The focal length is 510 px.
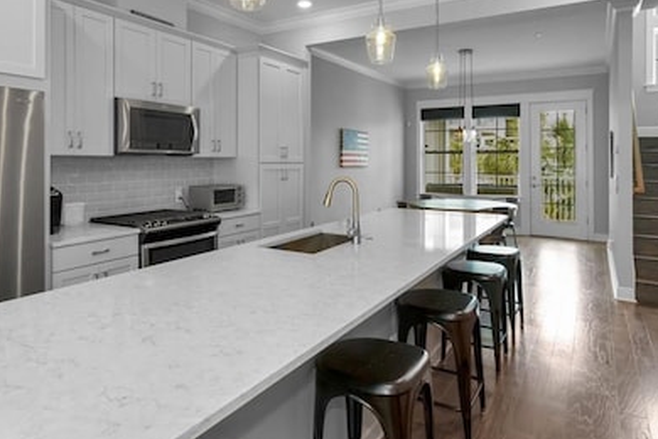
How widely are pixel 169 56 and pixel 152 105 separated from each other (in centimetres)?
47

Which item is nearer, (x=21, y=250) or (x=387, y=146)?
(x=21, y=250)

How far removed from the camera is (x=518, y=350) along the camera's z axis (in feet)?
11.9

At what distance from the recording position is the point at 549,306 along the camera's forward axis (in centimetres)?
470

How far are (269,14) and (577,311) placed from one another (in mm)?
4043

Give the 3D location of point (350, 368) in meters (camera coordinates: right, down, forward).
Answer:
(0.07, 0.47, 1.64)

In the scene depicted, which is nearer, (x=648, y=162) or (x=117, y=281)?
(x=117, y=281)

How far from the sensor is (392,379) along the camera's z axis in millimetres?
1576

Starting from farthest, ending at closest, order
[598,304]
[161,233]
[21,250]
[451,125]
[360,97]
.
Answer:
[451,125]
[360,97]
[598,304]
[161,233]
[21,250]

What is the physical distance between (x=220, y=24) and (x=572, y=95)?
612cm

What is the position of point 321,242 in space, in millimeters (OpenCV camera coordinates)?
(-46, 124, 2921)

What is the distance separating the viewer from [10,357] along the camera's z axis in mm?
1145

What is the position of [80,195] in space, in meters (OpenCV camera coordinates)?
(-1.83, -0.19, 3.68)

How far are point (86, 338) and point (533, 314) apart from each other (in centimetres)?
401

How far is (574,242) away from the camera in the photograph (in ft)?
27.1

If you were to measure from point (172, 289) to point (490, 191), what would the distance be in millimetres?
8215

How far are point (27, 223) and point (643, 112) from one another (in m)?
7.96

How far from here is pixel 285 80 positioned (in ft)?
16.4

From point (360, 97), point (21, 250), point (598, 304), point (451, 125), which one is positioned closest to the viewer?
point (21, 250)

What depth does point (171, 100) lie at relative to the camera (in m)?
3.96

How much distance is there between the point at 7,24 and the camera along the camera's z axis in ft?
8.42

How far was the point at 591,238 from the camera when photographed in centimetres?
837

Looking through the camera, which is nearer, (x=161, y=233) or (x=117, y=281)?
(x=117, y=281)
